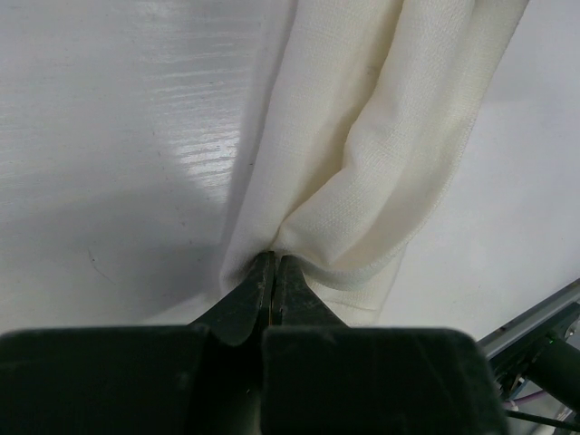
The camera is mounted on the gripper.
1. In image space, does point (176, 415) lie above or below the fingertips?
below
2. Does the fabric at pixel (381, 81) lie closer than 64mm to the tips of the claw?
no
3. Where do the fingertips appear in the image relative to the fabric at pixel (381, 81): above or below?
below
